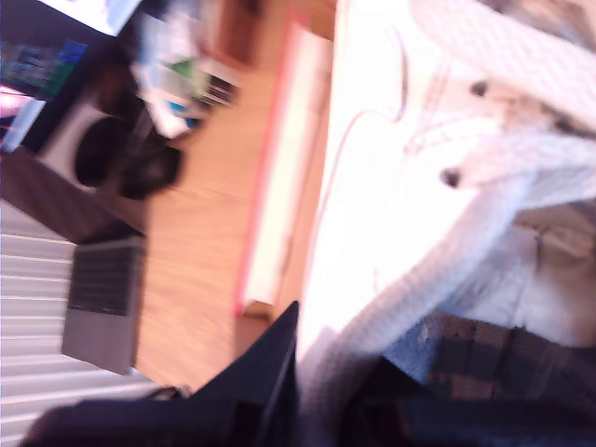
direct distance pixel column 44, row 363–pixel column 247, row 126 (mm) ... 666
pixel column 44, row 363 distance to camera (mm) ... 850
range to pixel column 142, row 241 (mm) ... 660
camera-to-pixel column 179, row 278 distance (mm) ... 581
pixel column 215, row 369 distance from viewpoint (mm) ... 497
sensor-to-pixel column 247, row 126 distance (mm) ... 572
